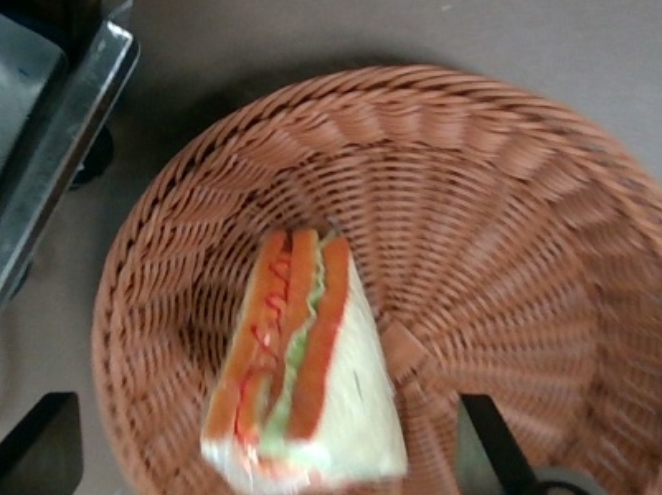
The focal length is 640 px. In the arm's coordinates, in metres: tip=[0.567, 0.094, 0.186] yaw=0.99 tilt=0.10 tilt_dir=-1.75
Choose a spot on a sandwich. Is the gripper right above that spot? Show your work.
Sandwich: pixel (301, 421)
Going straight down, the gripper lands at: (320, 251)
Gap right in the picture ≈ -0.001 m
Gap up in the picture ≈ -0.042 m
Picture right, in the arm's axes = (cos(yaw), sin(yaw)) = (cos(0.99), sin(0.99)) = (0.549, 0.836)
Picture up, in the arm's axes = (-sin(yaw), cos(yaw)) = (-0.836, 0.549)
Move = gap right × picture right + gap up × picture up = -0.001 × (0.549, 0.836) + (-0.042) × (-0.836, 0.549) = (0.035, -0.024) m
Target = tip + move = (0.567, 0.094) + (0.035, -0.024) = (0.602, 0.070) m
Length of the move = √(0.035² + (-0.024)²) = 0.042 m
Lined up (within 0.02 m)? 0.042 ≥ 0.02, so no
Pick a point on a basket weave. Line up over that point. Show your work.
Basket weave: pixel (535, 278)
Going straight down, the gripper lands at: (320, 251)
Gap right in the picture ≈ 0.106 m
Gap up in the picture ≈ -0.021 m
Picture right, in the arm's axes = (cos(yaw), sin(yaw)) = (cos(0.99), sin(0.99)) = (0.549, 0.836)
Picture up, in the arm's axes = (-sin(yaw), cos(yaw)) = (-0.836, 0.549)
Move = gap right × picture right + gap up × picture up = 0.106 × (0.549, 0.836) + (-0.021) × (-0.836, 0.549) = (0.076, 0.077) m
Target = tip + move = (0.567, 0.094) + (0.076, 0.077) = (0.643, 0.171) m
Length of the move = √(0.076² + 0.077²) = 0.108 m
Already lined up (within 0.02 m)? 0.108 ≥ 0.02, so no
